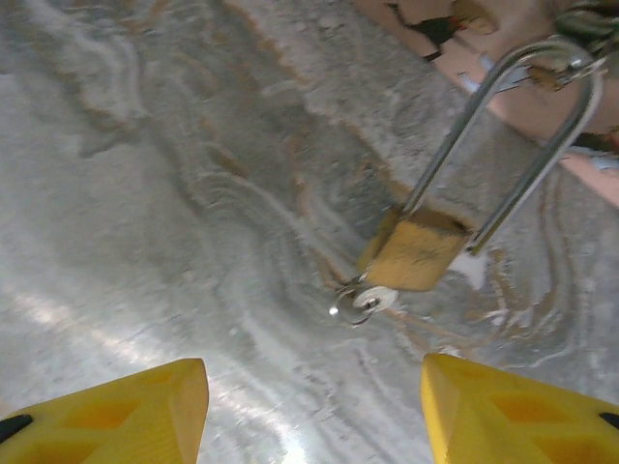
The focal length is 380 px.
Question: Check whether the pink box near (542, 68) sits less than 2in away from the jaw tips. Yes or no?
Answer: no

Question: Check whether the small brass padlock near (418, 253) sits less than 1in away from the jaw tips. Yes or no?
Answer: no

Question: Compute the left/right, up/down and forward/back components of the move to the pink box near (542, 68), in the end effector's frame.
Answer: right: 2.4in, then up: 2.7in, then forward: 1.5in

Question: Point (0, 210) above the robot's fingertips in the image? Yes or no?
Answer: yes

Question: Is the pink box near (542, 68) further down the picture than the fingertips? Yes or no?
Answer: no

